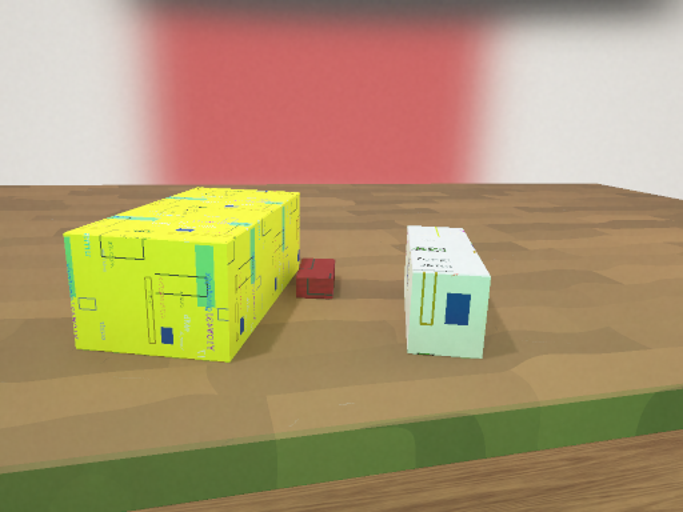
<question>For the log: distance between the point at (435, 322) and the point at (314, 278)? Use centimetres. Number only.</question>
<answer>12.3</answer>
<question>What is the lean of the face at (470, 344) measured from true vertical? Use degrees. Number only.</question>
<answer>0</answer>
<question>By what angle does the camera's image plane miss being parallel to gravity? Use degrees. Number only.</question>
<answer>15</answer>
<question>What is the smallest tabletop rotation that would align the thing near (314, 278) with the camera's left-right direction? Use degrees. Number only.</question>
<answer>89</answer>
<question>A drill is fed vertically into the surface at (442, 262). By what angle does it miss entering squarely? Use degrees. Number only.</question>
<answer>0</answer>
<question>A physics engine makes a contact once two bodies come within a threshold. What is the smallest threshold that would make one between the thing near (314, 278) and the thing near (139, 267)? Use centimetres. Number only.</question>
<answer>0.7</answer>
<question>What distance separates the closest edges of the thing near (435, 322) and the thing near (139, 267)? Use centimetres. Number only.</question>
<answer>9.6</answer>
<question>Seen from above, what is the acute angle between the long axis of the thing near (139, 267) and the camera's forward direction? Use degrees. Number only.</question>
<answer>7</answer>
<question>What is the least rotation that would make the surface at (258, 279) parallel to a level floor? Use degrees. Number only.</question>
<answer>90</answer>
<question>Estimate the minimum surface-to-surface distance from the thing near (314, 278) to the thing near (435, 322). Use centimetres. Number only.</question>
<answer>5.5</answer>
